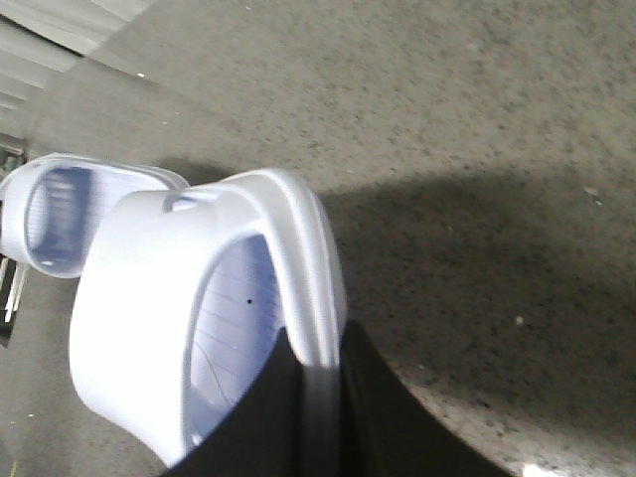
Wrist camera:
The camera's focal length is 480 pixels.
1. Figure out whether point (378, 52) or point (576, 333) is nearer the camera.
point (576, 333)
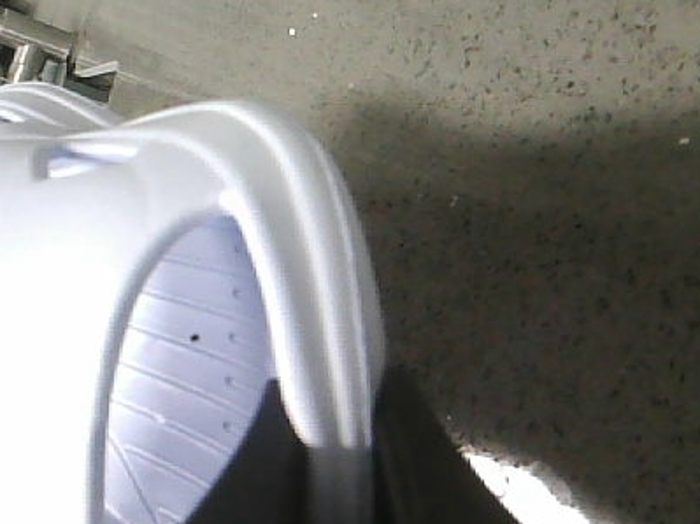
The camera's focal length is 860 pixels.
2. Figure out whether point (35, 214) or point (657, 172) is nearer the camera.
point (35, 214)
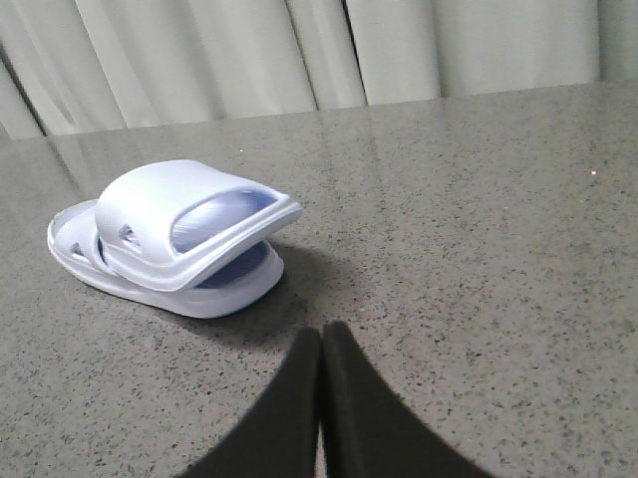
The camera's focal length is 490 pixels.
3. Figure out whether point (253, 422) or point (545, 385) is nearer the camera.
point (253, 422)
